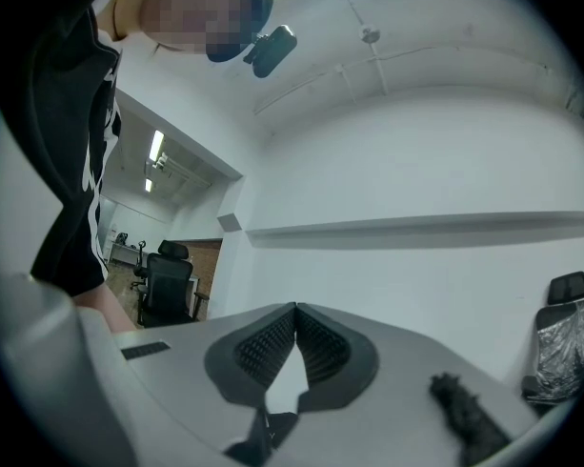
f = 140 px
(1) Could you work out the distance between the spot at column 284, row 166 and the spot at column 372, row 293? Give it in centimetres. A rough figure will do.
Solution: 153 cm
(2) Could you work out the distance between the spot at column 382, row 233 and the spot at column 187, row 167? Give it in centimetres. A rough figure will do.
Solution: 451 cm
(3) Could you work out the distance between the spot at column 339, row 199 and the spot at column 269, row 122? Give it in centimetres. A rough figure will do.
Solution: 185 cm
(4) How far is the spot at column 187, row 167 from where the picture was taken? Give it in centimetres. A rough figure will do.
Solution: 319 cm
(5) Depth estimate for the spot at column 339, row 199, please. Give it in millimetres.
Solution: 1030 mm
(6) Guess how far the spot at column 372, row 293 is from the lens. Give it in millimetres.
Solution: 839 mm
